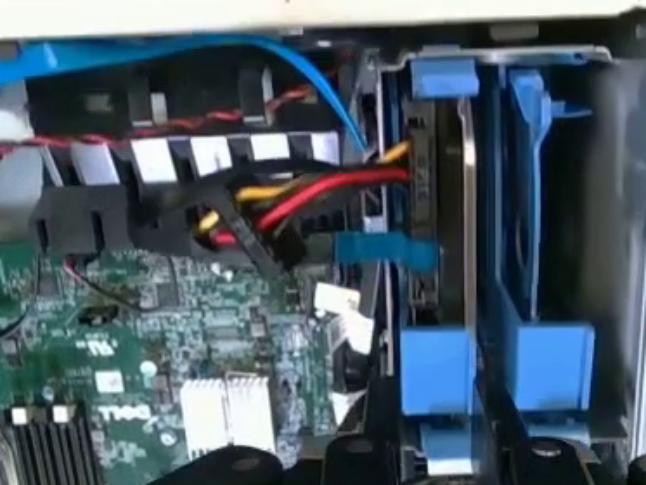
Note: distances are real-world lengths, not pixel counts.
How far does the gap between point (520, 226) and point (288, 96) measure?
8.7 cm

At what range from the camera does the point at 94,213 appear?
10.09 inches

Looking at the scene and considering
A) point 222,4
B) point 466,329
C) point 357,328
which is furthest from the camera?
point 357,328

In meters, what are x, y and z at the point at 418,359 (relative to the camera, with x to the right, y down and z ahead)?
(0.027, 0.033, 0.194)

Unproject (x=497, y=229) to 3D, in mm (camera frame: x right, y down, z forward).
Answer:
(58, -4, 221)

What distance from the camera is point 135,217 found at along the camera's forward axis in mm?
256

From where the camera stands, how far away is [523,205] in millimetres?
213

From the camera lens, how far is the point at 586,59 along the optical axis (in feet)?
0.59

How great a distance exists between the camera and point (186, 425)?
35.9 cm

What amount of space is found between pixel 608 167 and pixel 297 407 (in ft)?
0.71

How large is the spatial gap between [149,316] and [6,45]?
0.660 ft

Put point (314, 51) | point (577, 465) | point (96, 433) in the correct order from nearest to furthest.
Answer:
1. point (577, 465)
2. point (314, 51)
3. point (96, 433)

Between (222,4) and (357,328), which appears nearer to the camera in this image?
(222,4)

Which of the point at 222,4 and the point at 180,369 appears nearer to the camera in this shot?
the point at 222,4

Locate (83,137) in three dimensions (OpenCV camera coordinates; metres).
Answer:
(-0.081, -0.036, 0.237)

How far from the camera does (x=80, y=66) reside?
17.0cm

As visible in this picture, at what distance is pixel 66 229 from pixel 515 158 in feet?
0.53

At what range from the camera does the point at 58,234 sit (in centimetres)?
25.8

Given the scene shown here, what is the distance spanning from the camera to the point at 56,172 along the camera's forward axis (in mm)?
249

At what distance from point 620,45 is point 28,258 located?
29.0 cm

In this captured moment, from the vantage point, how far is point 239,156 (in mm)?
240

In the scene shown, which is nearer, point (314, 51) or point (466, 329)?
point (466, 329)

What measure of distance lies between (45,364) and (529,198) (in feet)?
0.88
